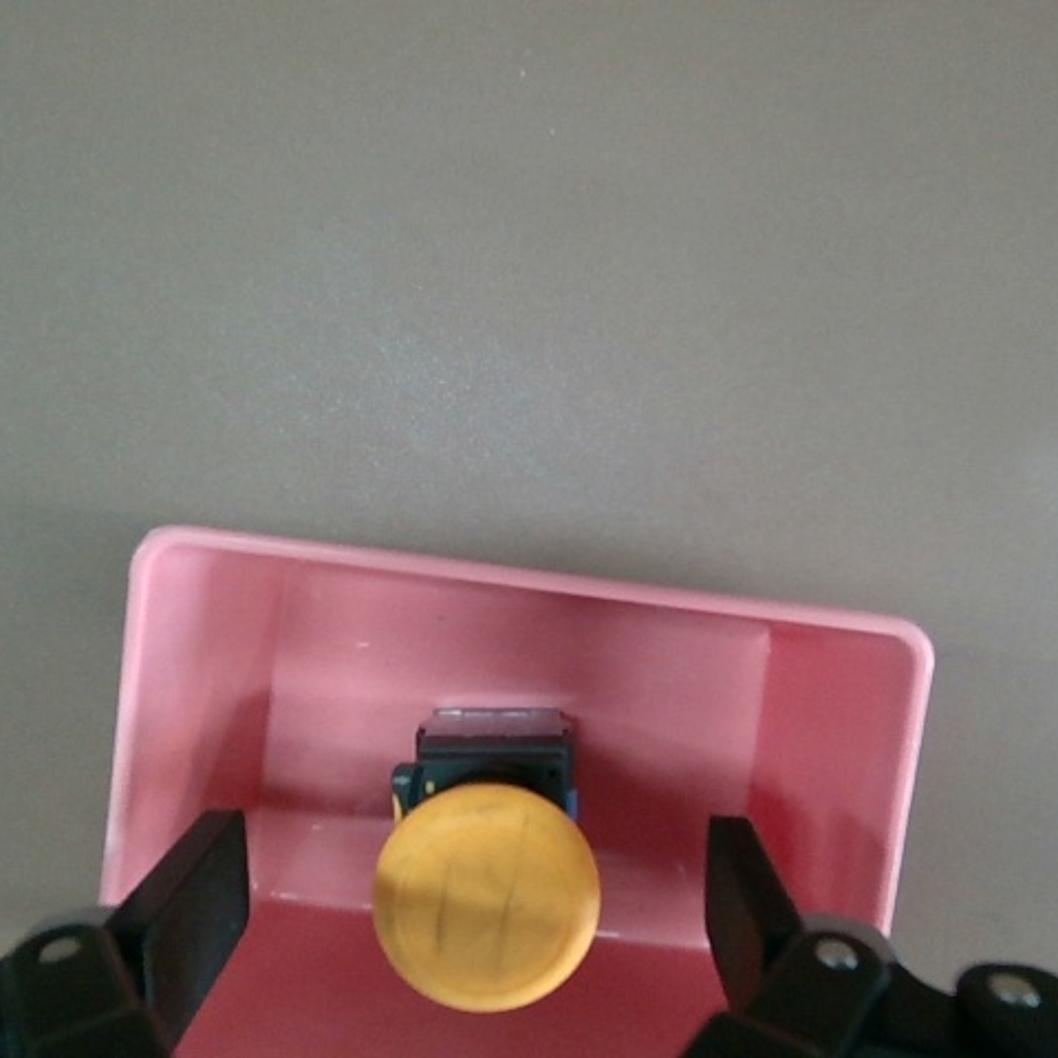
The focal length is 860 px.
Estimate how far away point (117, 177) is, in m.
0.21
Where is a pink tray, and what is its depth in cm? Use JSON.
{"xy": [287, 662], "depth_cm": 21.9}
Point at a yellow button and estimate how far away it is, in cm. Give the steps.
Position in the image: (488, 876)
Endpoints: (486, 783), (486, 1010)
Apparent span = 1010 - 783 = 227 px
True span ≈ 3.7 cm
Distance from the camera = focal length * true span / apparent span = 860 * 3.7 / 227 = 14.0 cm
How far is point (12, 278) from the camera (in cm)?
21.5
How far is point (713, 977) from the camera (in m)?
0.22
